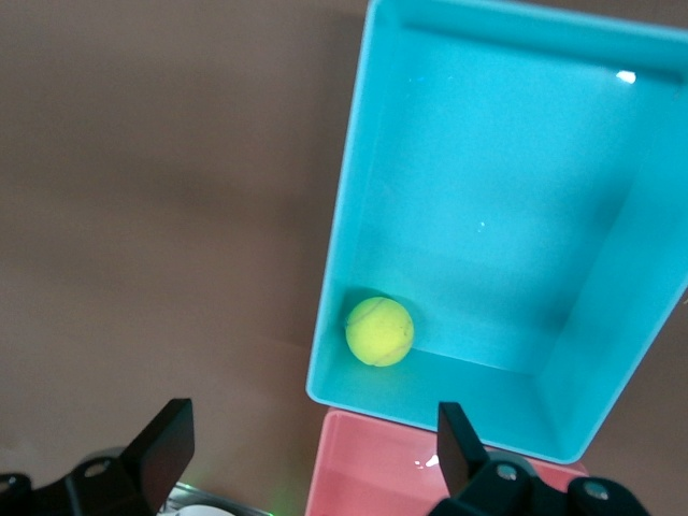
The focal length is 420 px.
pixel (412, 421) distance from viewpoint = 13.9 inches
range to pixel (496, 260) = 15.0 inches
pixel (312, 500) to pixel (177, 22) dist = 20.3 inches
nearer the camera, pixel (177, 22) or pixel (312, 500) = pixel (177, 22)
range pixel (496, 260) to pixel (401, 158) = 5.1 inches
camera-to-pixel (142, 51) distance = 14.1 inches
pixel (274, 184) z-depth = 15.3 inches
